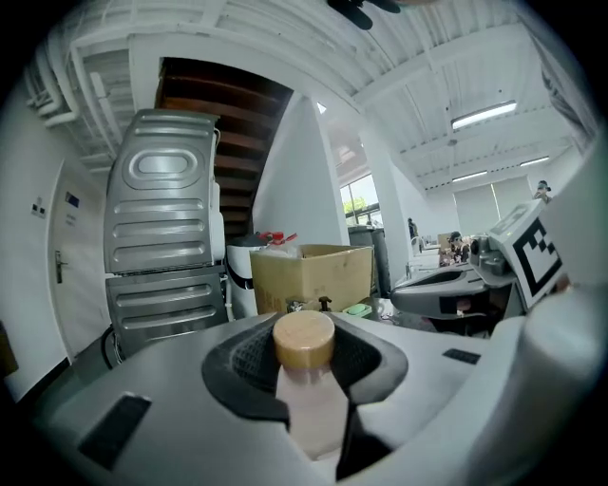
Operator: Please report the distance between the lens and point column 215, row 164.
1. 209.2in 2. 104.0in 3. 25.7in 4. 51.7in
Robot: 4
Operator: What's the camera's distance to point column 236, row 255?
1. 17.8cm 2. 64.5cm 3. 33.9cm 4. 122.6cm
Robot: 4
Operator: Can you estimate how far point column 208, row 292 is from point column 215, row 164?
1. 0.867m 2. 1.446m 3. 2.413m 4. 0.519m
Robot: 2
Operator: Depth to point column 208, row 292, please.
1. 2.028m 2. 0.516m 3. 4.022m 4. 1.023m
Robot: 2
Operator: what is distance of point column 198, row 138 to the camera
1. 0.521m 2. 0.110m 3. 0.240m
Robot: 1
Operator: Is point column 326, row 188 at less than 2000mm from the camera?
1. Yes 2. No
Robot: 1
